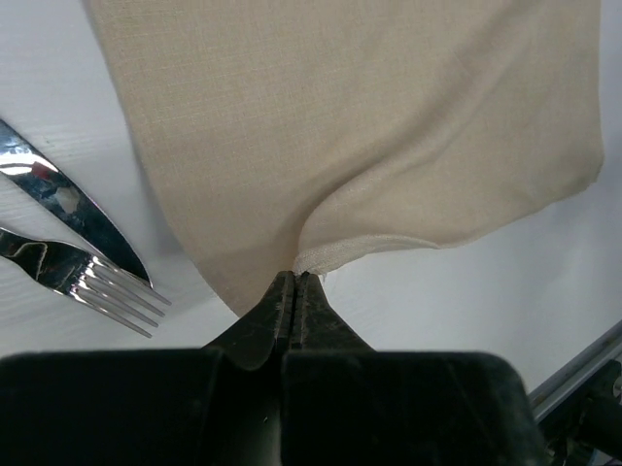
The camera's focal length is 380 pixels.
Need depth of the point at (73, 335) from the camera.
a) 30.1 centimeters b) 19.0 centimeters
b
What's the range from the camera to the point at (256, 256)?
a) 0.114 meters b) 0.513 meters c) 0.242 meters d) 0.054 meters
c
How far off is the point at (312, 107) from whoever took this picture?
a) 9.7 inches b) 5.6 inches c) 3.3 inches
a
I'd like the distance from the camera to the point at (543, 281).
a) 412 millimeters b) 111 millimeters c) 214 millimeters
a
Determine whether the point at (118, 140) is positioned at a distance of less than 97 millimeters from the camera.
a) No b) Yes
a
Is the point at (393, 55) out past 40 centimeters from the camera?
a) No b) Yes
a
